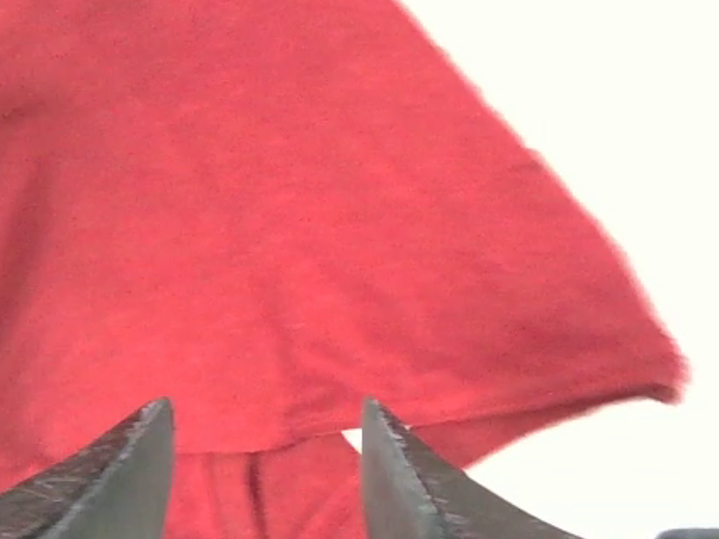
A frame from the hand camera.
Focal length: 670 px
> The red cloth at column 63, row 177: still ahead of the fingertips after they advance 8cm in the direction they face?
Yes
> How far is the red cloth at column 63, row 177 laterally from where the fingertips are? No need to be exact. Tell me briefly.
9cm left or so.
